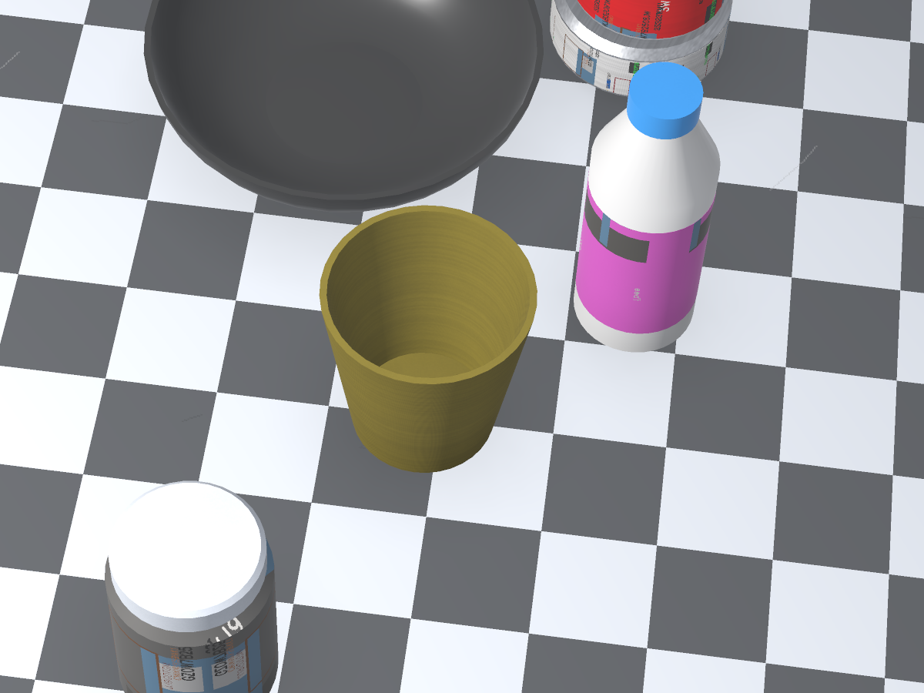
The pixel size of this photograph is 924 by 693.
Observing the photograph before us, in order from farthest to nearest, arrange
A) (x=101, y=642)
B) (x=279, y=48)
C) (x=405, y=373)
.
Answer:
(x=279, y=48) > (x=405, y=373) > (x=101, y=642)

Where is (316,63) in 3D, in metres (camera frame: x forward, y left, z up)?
(1.296, 0.069, 0.134)

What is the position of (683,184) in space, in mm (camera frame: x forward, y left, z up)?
(1124, -91, 67)

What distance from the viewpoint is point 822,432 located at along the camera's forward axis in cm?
119.5

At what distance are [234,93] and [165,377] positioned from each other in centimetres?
15.8

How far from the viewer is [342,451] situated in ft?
3.875

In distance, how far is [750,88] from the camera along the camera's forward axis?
4.271ft

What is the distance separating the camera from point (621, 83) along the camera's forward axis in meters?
1.284

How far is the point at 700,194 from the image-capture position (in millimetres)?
1131

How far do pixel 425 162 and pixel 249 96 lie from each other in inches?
3.61

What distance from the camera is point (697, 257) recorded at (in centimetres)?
117.3

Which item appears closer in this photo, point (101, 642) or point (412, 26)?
point (101, 642)

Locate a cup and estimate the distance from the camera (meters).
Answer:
(426, 326), 1.193 meters

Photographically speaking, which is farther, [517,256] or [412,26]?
[412,26]

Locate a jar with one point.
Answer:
(192, 593)

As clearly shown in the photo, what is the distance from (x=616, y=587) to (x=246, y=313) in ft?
0.692

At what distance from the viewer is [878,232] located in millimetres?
1257

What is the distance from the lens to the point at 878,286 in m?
1.240

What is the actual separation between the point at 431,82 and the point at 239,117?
93 millimetres
